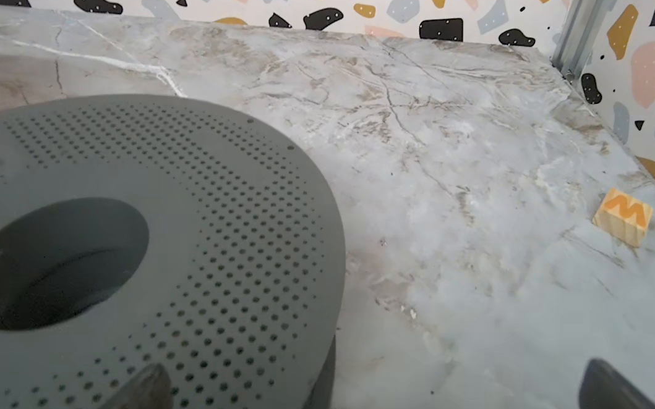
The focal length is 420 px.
Prompt: Depth reading at the spot at [388, 84]?
Response: approx. 0.390 m

Prompt: which one is more distant the spot at [305, 385] or the spot at [23, 81]
Response: the spot at [23, 81]

Prompt: Which is nearer in depth, the spot at [44, 278] or the spot at [488, 165]?
Response: the spot at [44, 278]

Prompt: the spot at [458, 400] further than 0.1 m from cam
Reply YES or NO.
Response: YES

Prompt: In this picture, how far from the camera is the spot at [582, 335]?
Response: approx. 0.215 m

